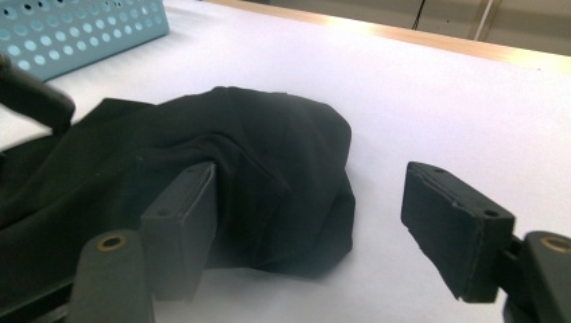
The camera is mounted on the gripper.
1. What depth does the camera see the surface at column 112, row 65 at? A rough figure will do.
About 14 inches
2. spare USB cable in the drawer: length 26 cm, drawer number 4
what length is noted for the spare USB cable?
26 cm
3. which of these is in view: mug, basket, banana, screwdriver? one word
basket
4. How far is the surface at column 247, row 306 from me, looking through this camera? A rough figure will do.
About 6 inches
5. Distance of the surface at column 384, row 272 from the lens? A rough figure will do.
About 6 inches
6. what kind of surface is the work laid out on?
It's a flat white tabletop with a wood-coloured edge at the back.
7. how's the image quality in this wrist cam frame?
a bit soft and grainy
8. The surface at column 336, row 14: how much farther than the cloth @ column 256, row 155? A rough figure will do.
About 53 inches
